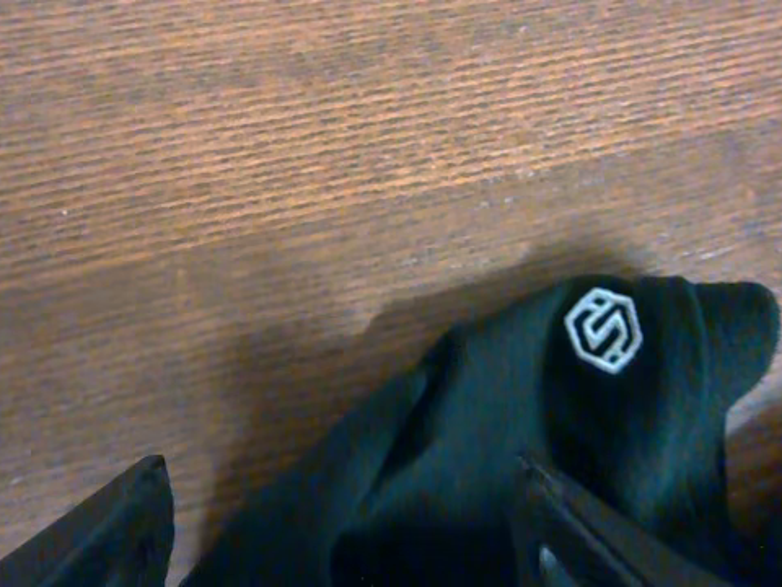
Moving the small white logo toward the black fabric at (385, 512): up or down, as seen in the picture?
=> down
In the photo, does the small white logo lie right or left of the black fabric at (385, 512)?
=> right
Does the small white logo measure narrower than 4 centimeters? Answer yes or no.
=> yes
